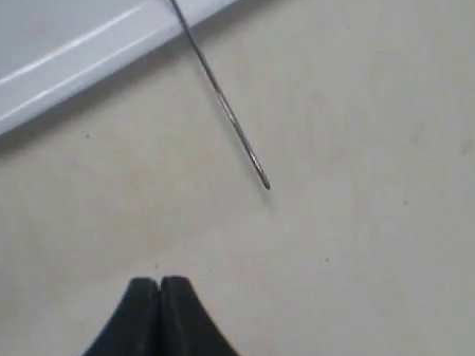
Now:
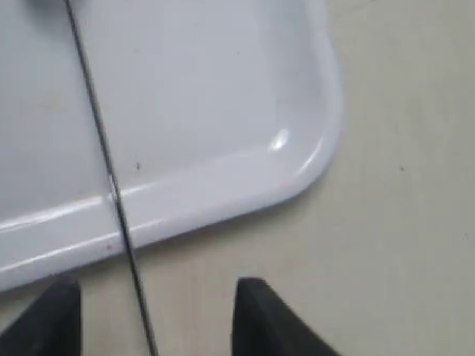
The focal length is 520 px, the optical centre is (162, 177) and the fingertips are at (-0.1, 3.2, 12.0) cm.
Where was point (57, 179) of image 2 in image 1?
out of view
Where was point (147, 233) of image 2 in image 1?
[198, 14]
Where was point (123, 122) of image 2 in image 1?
out of view
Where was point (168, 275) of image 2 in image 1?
[222, 48]
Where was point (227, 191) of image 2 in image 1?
out of view
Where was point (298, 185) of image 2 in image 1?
out of view
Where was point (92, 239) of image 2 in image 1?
[157, 28]
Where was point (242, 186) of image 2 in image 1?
out of view
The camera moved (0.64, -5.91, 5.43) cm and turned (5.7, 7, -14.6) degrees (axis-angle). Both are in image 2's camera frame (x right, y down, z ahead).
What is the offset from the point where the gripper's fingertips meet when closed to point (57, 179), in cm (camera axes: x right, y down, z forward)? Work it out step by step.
In image 1: out of view, so can't triangulate
Estimated depth: about 15.8 cm
Right of the camera = (x - centre x) * depth / focal length = (57 - 162) * 15.8 / 520 = -3.2 cm
Down from the camera = (y - centre y) * depth / focal length = (179 - 177) * 15.8 / 520 = 0.1 cm
From the fingertips = (right, down, depth) - fingertips = (-3.2, 0.1, 15.8) - (-0.1, 3.2, 12.0) = (-3.1, -3.1, 3.8) cm
Is that point where the fingertips would close? no
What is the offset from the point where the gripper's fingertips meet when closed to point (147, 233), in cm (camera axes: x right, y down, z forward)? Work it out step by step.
In image 1: (198, 14)
Lens distortion: small
Corrected for the turn = (198, 14) rotated by (-5.7, -7, 14.6) degrees = (167, 75)
Shift in y = 75 - 233 = -158 px
Pixels from centre = 75 - 177 = -102 px
Depth = (focal length * move down - pixels from centre * move ahead) / shift = (520 * (-5.91) - (-102) * 5.43) / (-158) = (-3073.2 - (-553.86)) / (-158) = -2519.34 / (-158) = 15.9 cm
Right of the camera = (x - centre x) * depth / focal length = (147 - 162) * 15.9 / 520 = -0.5 cm
Down from the camera = (y - centre y) * depth / focal length = (233 - 177) * 15.9 / 520 = 1.7 cm
From the fingertips = (right, down, depth) - fingertips = (-0.5, 1.7, 15.9) - (-0.1, 3.2, 12.0) = (-0.4, -1.5, 3.9) cm
Is that point where the fingertips would close? no
